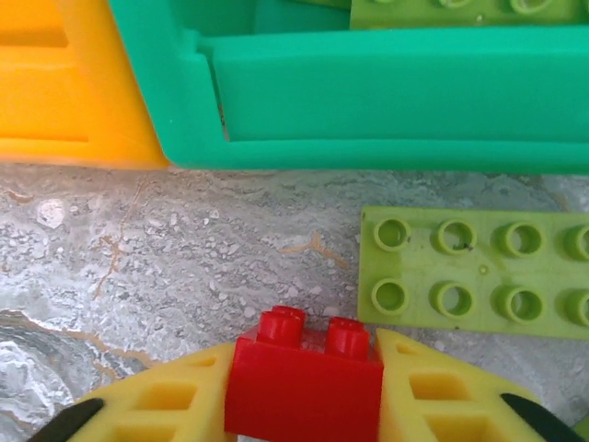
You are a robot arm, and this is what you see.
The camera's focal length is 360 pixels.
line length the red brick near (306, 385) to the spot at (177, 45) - 7.1 cm
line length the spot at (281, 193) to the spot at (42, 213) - 8.3 cm
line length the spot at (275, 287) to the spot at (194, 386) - 4.3 cm
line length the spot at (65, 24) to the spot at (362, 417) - 9.4 cm
